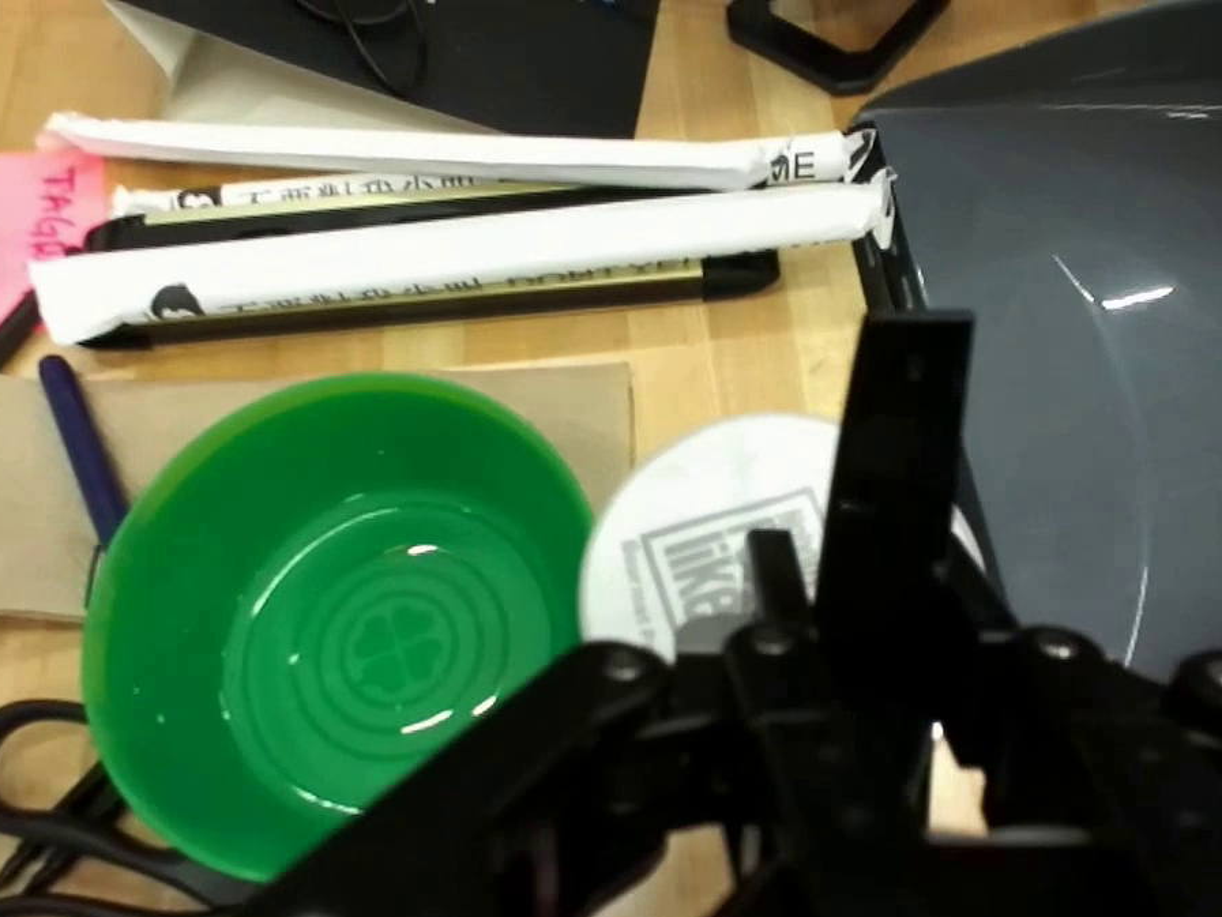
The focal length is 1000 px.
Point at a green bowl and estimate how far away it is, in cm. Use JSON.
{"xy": [394, 641], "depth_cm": 27.0}
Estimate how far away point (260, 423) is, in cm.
25.2
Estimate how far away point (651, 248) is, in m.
0.301
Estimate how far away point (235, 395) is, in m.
0.313
